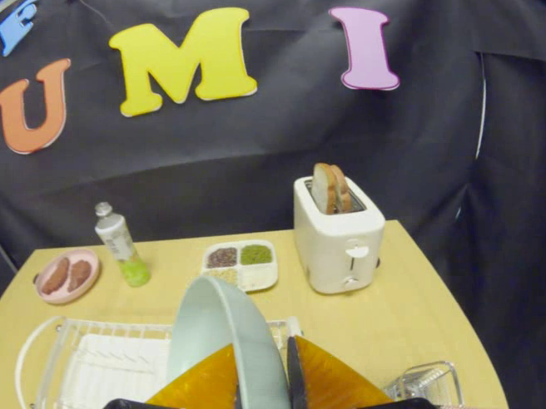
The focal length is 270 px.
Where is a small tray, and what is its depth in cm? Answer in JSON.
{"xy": [255, 276], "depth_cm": 52.0}
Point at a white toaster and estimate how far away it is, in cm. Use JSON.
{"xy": [337, 238], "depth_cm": 40.6}
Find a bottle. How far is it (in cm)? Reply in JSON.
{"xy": [111, 228], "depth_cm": 42.4}
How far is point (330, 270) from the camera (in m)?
0.443
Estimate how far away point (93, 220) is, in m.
0.669
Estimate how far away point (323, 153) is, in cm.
66.2
